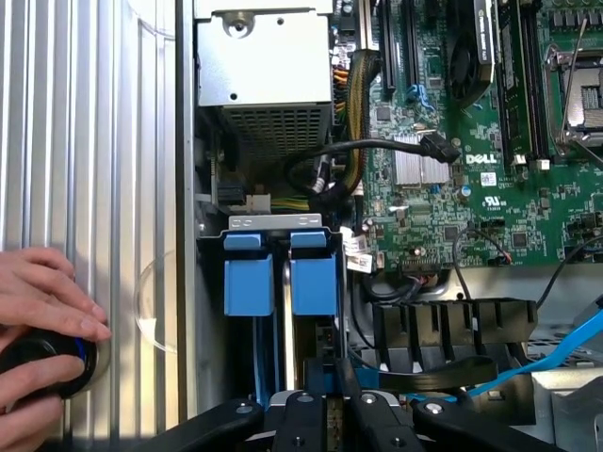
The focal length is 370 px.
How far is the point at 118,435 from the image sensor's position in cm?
32.4

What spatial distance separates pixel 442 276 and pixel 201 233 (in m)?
0.233

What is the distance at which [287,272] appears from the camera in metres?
0.182

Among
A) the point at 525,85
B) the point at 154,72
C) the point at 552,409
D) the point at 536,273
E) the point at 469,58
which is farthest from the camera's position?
the point at 154,72

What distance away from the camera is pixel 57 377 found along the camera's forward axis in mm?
267

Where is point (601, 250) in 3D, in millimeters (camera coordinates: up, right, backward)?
(-17, 256, -311)

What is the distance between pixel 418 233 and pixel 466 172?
68 mm

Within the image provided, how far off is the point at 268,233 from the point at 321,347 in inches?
2.40

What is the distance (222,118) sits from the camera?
7.30 inches

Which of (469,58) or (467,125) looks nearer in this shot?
(469,58)

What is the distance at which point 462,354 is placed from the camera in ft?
0.761

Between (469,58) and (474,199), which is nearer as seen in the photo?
(469,58)

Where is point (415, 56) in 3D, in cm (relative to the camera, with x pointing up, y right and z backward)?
(15.2, 10.0, -32.3)

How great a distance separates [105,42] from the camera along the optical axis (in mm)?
357

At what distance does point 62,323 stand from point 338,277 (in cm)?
22.5

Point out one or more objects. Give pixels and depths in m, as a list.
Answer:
- black knob [35,347]: 0.278 m
- ribbed silver counter [93,141]: 0.349 m
- disk [250,287]: 0.174 m

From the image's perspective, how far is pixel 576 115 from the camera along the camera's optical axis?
32.1 cm

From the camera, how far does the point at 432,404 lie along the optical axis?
0.334 ft
